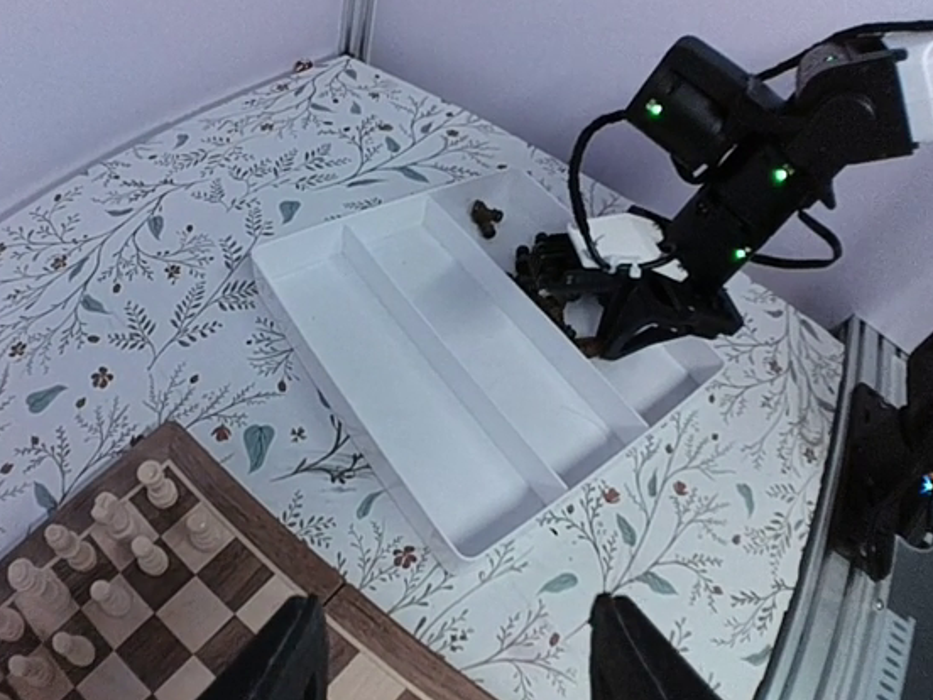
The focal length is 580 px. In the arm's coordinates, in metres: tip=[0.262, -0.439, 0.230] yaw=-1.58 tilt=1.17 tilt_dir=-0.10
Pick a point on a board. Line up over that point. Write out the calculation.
Board: at (193, 617)
Going straight down, the gripper lands at: (377, 698)
Offset right in the image ≈ -0.095 m
Offset up in the image ≈ 0.029 m
Image right, in the arm's axes = (cos(yaw), sin(yaw)) = (cos(-1.58), sin(-1.58)) = (-0.009, -1.000)
Image up, in the arm's axes = (-sin(yaw), cos(yaw)) = (1.000, -0.009)
Move = offset right * image right + offset up * image up = -0.095 * (-0.009, -1.000) + 0.029 * (1.000, -0.009) = (0.030, 0.095) m
New position = tip + move = (0.262, -0.439) + (0.030, 0.095) = (0.292, -0.344) m
Distance to move = sqrt(0.030^2 + 0.095^2) = 0.100 m
Lined up to begin with (within 0.02 m)? 0.100 >= 0.02, so no
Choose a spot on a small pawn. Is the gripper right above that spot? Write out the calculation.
Small pawn: at (151, 557)
Going straight down, the gripper lands at: (377, 698)
Offset right in the image ≈ -0.120 m
Offset up in the image ≈ 0.054 m
Image right, in the arm's axes = (cos(yaw), sin(yaw)) = (cos(-1.58), sin(-1.58)) = (-0.009, -1.000)
Image up, in the arm's axes = (-sin(yaw), cos(yaw)) = (1.000, -0.009)
Move = offset right * image right + offset up * image up = -0.120 * (-0.009, -1.000) + 0.054 * (1.000, -0.009) = (0.055, 0.120) m
New position = tip + move = (0.262, -0.439) + (0.055, 0.120) = (0.317, -0.319) m
Distance to move = sqrt(0.055^2 + 0.120^2) = 0.132 m
Lined up (within 0.02 m)? 0.132 >= 0.02, so no
